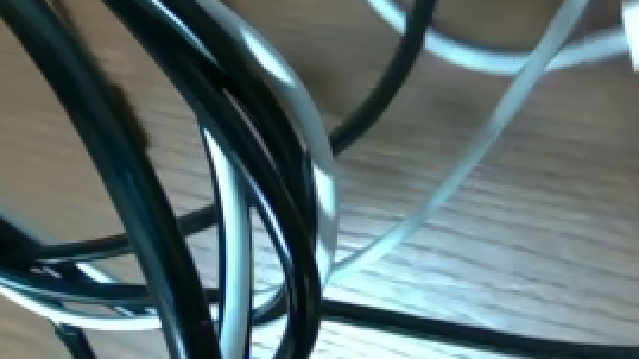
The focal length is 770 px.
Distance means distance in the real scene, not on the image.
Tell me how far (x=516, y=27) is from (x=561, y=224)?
4.7 cm

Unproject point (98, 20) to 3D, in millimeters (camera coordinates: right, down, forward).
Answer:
(-64, -46, 219)

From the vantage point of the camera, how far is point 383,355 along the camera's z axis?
0.210 meters

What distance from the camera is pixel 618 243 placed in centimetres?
18.7

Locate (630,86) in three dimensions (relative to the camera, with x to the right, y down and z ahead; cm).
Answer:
(6.6, -2.0, 18.1)

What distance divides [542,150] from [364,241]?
0.159 ft

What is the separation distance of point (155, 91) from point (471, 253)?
0.096m

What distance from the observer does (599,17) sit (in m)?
0.180

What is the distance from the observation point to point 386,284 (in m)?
0.206

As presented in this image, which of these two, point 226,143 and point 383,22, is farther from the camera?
point 383,22

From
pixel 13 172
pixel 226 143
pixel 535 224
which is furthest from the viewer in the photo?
pixel 13 172

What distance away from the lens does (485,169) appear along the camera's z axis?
193mm

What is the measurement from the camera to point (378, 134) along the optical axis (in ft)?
0.655

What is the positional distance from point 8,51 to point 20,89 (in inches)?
0.48

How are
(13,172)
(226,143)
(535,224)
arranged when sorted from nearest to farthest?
1. (226,143)
2. (535,224)
3. (13,172)

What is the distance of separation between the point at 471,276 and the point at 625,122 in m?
0.050

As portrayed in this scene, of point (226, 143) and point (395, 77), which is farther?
point (395, 77)

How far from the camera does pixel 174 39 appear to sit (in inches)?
3.99

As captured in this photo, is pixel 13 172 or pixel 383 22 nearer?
pixel 383 22

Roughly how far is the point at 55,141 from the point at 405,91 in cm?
10.8

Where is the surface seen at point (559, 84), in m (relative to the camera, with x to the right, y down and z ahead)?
(0.053, -0.021, 0.185)

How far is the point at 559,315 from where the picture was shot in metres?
0.193

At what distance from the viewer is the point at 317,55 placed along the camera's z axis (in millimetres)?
201
